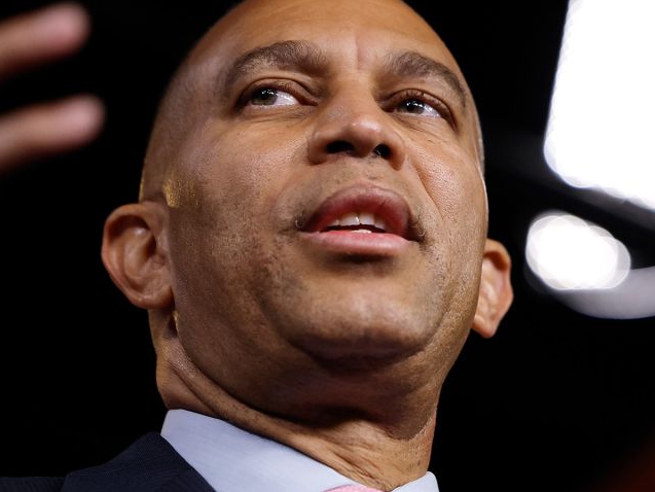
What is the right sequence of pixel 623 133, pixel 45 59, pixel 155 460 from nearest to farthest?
pixel 45 59 → pixel 155 460 → pixel 623 133

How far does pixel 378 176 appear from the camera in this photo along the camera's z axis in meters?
1.45

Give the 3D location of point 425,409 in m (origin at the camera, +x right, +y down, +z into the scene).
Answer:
(0.12, 0.20, 1.54)

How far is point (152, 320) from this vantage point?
167 cm

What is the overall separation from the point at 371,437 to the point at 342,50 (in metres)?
0.49

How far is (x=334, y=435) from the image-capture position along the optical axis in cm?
147

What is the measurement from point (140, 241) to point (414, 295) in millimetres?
433

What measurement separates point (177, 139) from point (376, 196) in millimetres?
364

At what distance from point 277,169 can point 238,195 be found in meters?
0.05

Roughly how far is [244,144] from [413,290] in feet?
0.91

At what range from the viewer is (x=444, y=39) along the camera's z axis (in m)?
2.84

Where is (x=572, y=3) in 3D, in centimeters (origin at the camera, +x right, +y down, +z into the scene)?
(54, -54, 286)

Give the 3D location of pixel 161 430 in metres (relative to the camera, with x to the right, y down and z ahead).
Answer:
(-0.19, 0.21, 1.51)

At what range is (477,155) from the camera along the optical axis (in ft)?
5.78

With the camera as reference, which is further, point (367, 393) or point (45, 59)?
point (367, 393)

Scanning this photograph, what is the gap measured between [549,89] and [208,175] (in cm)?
152

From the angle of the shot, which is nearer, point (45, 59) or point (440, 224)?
point (45, 59)

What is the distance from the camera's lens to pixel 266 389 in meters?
1.46

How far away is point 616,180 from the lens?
2829 mm

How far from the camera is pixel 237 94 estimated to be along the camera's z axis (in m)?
1.63

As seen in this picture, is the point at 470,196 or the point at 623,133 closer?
the point at 470,196

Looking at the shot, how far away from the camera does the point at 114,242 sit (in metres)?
1.71

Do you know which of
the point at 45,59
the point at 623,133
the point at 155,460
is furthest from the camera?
the point at 623,133
